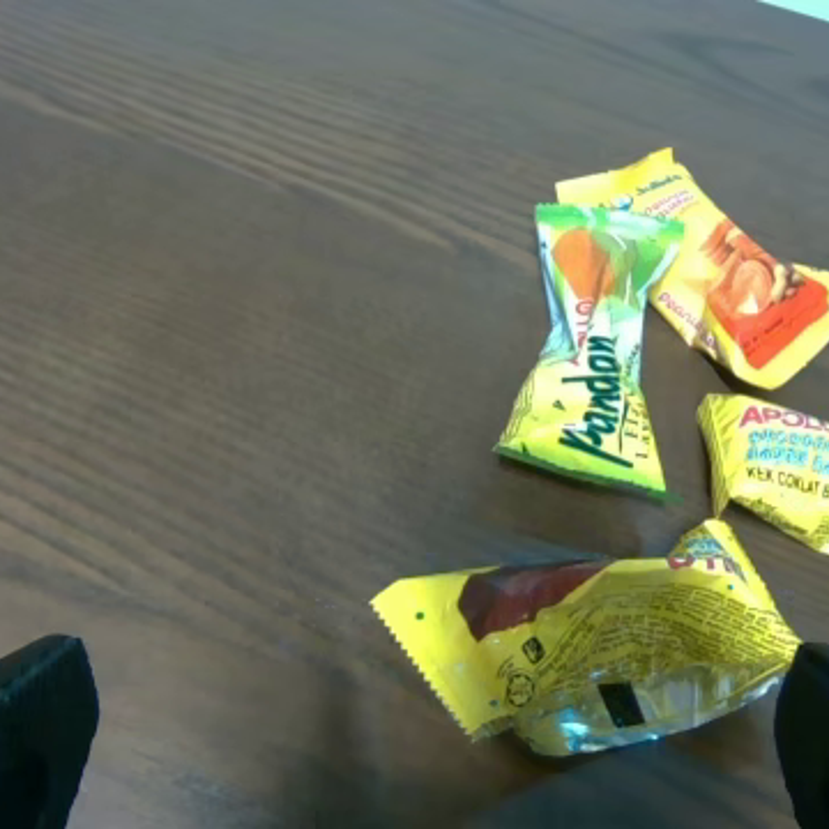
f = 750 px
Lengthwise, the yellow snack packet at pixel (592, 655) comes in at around 9.0 cm.
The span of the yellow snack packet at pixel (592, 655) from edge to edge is 4.6 cm.
